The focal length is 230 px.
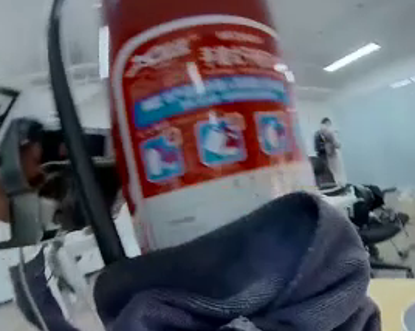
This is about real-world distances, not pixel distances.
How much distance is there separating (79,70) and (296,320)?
4165 mm

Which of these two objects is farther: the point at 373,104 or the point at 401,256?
the point at 373,104

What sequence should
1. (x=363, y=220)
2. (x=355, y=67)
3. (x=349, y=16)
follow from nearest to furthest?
1. (x=363, y=220)
2. (x=349, y=16)
3. (x=355, y=67)

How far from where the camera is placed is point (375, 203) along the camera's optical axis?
52.01 inches

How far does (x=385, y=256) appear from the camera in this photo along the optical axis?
1.571m

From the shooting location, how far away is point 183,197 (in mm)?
106

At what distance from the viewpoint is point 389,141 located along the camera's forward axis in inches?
173.90

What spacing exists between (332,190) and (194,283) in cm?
155.1

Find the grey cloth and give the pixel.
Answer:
(247, 275)

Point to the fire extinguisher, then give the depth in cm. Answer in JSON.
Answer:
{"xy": [200, 91], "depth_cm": 10.8}

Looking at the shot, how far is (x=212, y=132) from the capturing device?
0.346 feet

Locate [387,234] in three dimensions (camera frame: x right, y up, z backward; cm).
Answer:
(107.0, -36.9, -109.4)

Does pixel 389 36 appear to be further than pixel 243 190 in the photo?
Yes

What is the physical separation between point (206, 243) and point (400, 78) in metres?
6.109

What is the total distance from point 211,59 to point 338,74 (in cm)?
678.6

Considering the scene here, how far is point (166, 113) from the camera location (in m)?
0.109

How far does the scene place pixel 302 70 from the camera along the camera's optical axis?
530.0 centimetres

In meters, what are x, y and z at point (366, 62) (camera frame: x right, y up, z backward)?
(3.661, 2.667, -4.817)

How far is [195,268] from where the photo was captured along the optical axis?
9.1 centimetres
